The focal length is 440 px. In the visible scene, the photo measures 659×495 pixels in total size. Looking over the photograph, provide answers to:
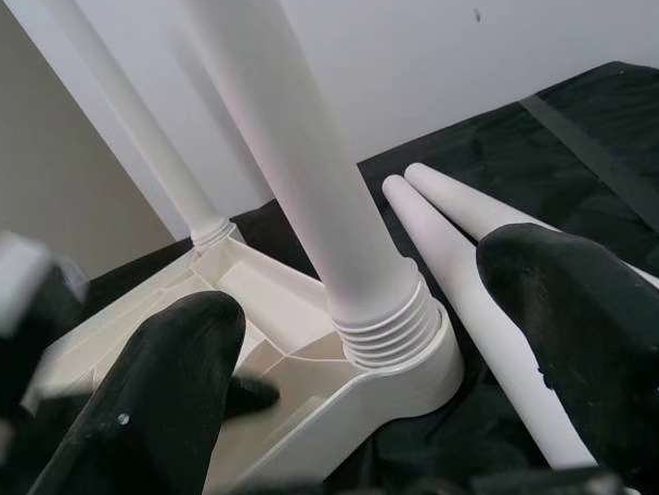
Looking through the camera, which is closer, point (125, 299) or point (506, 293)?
point (506, 293)

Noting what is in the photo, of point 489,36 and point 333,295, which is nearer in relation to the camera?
point 333,295

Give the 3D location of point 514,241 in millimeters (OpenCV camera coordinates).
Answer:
(38, -1, 92)

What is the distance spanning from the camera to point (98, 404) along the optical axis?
0.06m

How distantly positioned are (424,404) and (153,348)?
0.19 metres

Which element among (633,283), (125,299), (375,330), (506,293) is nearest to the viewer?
(633,283)

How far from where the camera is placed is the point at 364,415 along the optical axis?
228 mm

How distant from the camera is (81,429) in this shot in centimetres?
6.1

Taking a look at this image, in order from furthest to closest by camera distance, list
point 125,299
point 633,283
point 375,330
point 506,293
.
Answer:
point 125,299, point 375,330, point 506,293, point 633,283

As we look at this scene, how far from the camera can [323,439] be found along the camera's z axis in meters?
0.22

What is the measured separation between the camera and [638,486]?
0.06 metres

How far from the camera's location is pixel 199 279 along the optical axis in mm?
468

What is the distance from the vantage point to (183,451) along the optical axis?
70 millimetres

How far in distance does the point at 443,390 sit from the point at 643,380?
7.15 inches

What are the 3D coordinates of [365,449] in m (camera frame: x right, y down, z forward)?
(0.019, 0.104, 0.228)

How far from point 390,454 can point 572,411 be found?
0.17 meters

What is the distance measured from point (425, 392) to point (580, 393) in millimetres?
166

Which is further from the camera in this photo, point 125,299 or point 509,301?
point 125,299

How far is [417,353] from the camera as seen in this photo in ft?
0.73

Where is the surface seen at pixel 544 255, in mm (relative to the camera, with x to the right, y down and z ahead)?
(39, 1, 80)

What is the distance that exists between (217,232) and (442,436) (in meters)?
0.34

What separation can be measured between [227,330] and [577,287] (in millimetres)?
65

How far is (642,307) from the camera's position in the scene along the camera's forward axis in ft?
0.21
